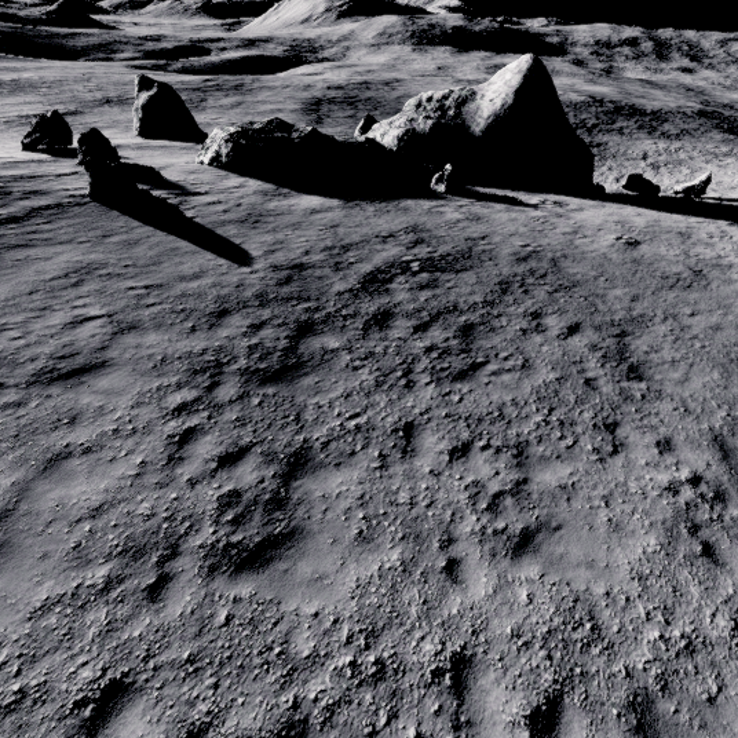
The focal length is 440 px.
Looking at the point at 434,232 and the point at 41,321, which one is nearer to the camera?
the point at 41,321

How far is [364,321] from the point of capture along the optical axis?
11.4 metres

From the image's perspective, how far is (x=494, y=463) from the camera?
7926 millimetres

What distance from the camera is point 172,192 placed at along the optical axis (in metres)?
17.7

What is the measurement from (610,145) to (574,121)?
963 cm

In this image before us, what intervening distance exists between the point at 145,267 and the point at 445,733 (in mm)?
12739

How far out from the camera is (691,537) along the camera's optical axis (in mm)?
6885

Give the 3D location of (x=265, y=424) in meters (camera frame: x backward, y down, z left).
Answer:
(-8.37, 1.08, 1.98)

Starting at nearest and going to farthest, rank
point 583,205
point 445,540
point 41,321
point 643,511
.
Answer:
1. point 445,540
2. point 643,511
3. point 41,321
4. point 583,205

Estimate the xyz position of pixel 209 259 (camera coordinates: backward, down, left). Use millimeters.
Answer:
(-13330, -3215, 4719)

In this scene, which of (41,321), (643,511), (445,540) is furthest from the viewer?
(41,321)

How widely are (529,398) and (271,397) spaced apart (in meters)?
5.42

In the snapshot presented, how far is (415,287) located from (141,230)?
903 centimetres

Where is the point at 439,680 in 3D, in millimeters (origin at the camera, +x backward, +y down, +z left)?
(-5149, 3799, -863)

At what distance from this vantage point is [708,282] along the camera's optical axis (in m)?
14.4

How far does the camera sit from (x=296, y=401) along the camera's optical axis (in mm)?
8913

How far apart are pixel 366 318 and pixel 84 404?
648 centimetres

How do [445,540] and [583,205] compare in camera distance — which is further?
[583,205]

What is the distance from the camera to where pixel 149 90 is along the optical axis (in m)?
38.1

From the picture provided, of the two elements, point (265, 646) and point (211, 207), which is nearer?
point (265, 646)

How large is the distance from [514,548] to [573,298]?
349 inches

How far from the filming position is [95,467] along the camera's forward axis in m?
7.39

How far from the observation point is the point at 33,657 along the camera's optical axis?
16.9 feet
